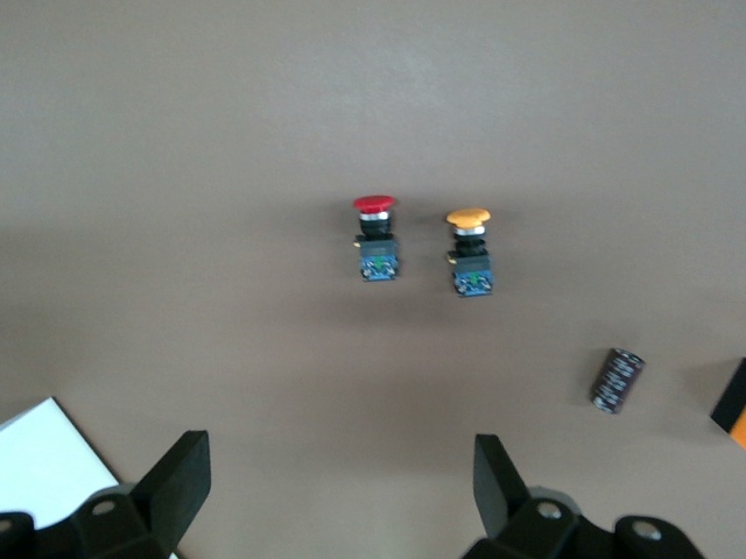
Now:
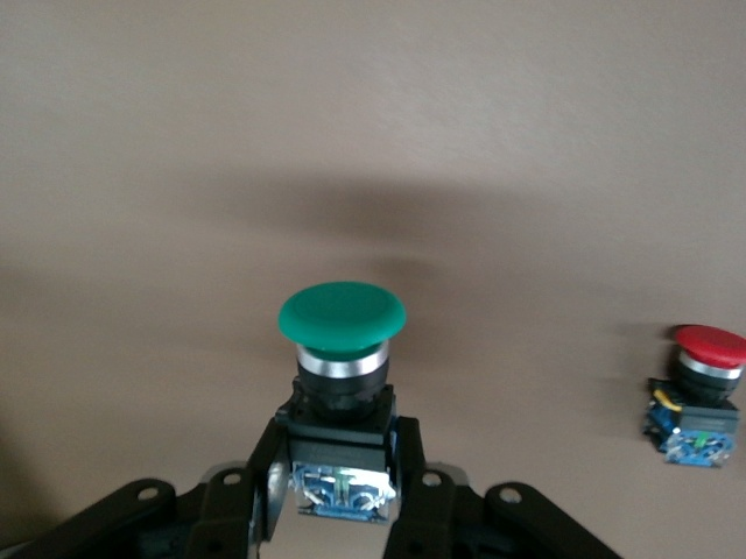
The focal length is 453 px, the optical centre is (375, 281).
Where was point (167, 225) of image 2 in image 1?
[52, 185]
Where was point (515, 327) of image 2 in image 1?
[269, 215]
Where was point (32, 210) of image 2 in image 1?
out of view
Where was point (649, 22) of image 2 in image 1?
[289, 20]
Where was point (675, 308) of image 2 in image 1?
[357, 186]
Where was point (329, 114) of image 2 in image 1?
[129, 102]
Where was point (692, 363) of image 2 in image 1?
[363, 216]
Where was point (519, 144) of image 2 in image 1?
[239, 102]
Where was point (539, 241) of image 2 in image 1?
[267, 158]
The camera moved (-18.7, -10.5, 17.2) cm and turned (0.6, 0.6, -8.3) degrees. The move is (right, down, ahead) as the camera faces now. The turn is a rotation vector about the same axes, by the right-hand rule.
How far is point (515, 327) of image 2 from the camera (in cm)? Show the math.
In image 1: (269, 215)
Lens distortion: small
Corrected for the turn = (269, 215) rotated by (-0.6, -0.6, 8.3) degrees = (274, 205)
Parallax in x = 274 - 515 = -241 px
Pixels from centre = 274 - 375 = -101 px
Depth = (focal length * move right - pixels from centre * move ahead) / parallax = (453 * (-18.7) - (-101) * 17.2) / (-241) = (-8471.1 - (-1737.2)) / (-241) = -6733.9 / (-241) = 27.9 cm
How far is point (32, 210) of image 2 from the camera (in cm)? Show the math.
In image 1: out of view, so can't triangulate
Depth by eye ~ 29.0 cm
